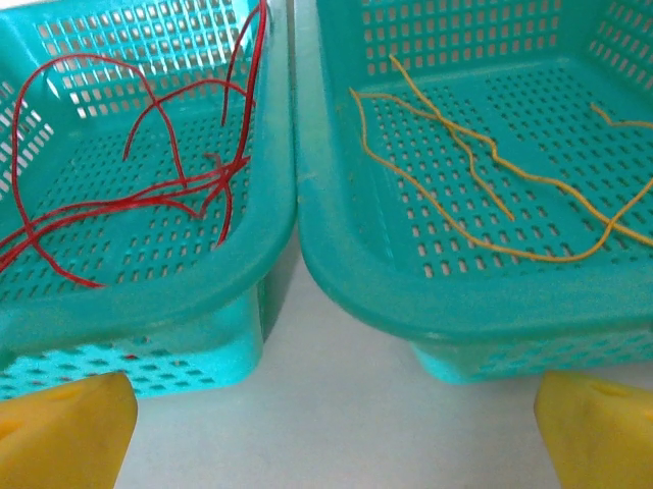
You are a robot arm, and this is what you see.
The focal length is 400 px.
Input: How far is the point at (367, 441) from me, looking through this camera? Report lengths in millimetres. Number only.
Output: 158
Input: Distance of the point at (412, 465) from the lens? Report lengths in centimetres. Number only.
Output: 15
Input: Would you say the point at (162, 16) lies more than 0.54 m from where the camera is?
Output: no
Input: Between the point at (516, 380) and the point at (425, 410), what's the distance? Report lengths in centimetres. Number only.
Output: 4
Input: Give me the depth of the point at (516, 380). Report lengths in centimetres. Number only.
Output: 17
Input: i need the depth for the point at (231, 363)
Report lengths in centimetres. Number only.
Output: 15
